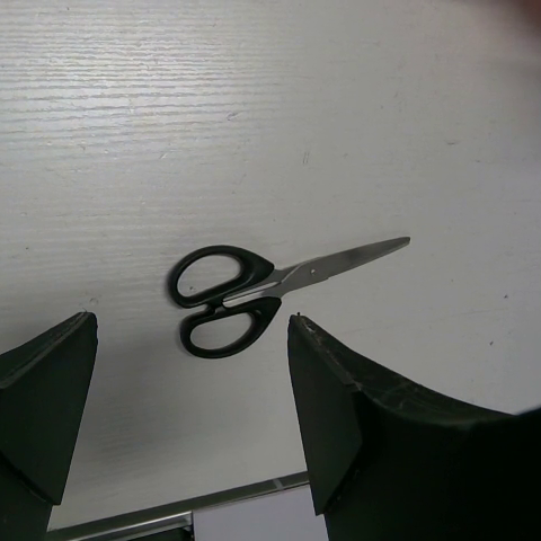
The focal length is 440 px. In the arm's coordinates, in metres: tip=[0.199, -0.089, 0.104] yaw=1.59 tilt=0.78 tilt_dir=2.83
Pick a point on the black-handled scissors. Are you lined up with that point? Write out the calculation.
Black-handled scissors: pixel (255, 292)
Spot straight below the gripper: (143, 279)
Offset right in the picture ≈ 0.064 m
Offset up in the picture ≈ -0.010 m
Picture right, in the arm's axes = (cos(yaw), sin(yaw)) = (cos(1.59), sin(1.59)) = (-0.019, 1.000)
Picture up, in the arm's axes = (-sin(yaw), cos(yaw)) = (-1.000, -0.019)
Move = offset right × picture right + offset up × picture up = 0.064 × (-0.019, 1.000) + (-0.010) × (-1.000, -0.019) = (0.009, 0.064) m
Target = tip + move = (0.199, -0.089) + (0.009, 0.064) = (0.208, -0.025) m
Distance to move = √(0.009² + 0.064²) = 0.065 m
Lined up (within 0.02 m)? 0.065 ≥ 0.02, so no
